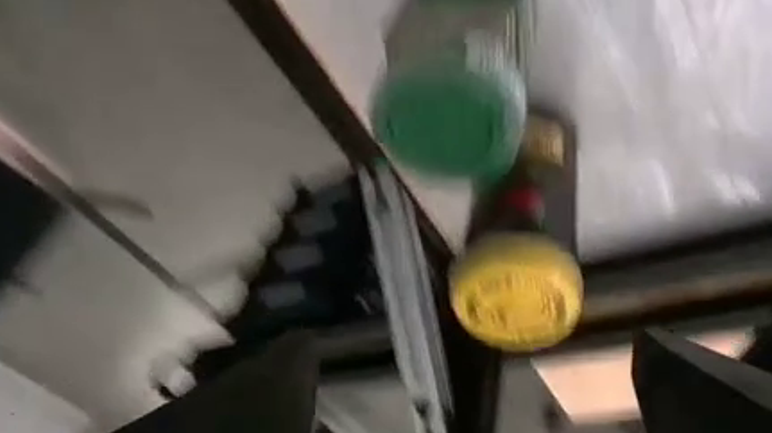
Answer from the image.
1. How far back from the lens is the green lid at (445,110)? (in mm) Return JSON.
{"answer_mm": 168}
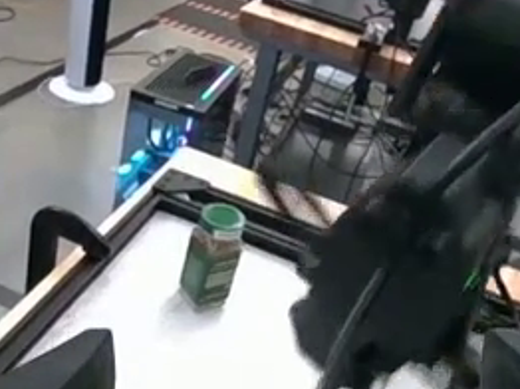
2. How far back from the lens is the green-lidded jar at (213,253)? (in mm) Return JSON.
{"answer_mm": 641}
